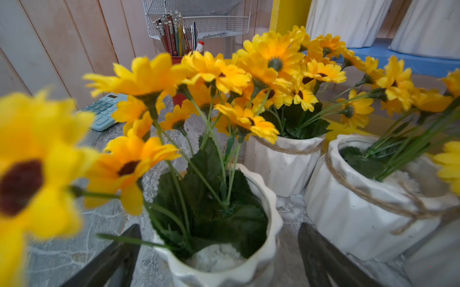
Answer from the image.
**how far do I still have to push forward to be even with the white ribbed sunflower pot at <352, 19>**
The white ribbed sunflower pot at <352, 19> is 19 cm ahead.

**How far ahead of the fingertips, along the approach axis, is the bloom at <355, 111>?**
About 10 cm.

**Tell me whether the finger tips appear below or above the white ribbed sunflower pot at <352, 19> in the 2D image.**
The finger tips appear below the white ribbed sunflower pot at <352, 19> in the 2D image.

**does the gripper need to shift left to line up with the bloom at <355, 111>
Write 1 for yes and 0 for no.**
0

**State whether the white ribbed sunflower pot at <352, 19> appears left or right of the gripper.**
It's right for the white ribbed sunflower pot at <352, 19>.

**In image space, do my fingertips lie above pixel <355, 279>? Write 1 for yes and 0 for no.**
1.

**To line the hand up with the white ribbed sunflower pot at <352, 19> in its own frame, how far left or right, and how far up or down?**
To center the white ribbed sunflower pot at <352, 19> on the tool axis, the gripper moves 17 cm to the right and 13 cm up.

